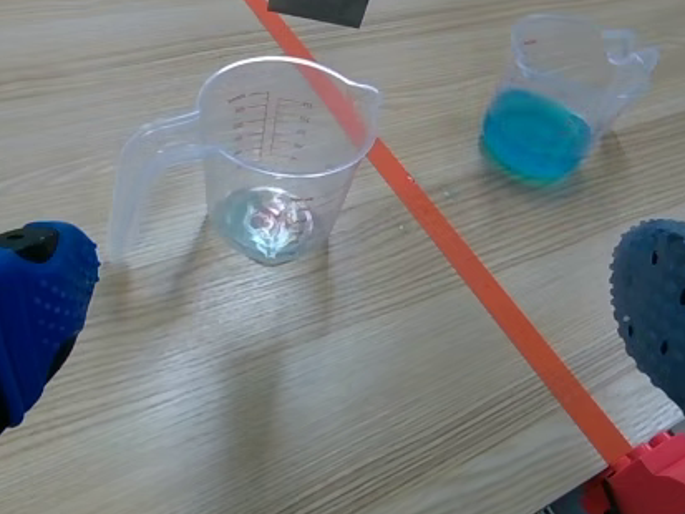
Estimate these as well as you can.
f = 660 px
Prompt: Which one's nearer, the spot at (231, 174) or the spot at (549, 136)?
Response: the spot at (231, 174)

Prompt: Tell me which of the spot at (398, 93) and the spot at (179, 274) sits nearer to the lens.
Response: the spot at (179, 274)

Prompt: how about the spot at (387, 2), is it farther than 100 cm from the camera
Response: no

Prompt: From this vantage point, how far off is the spot at (569, 118)?
Response: ~43.7 cm

Prompt: Would the spot at (178, 420) be more than 20 cm from the camera in this shot?
Response: yes

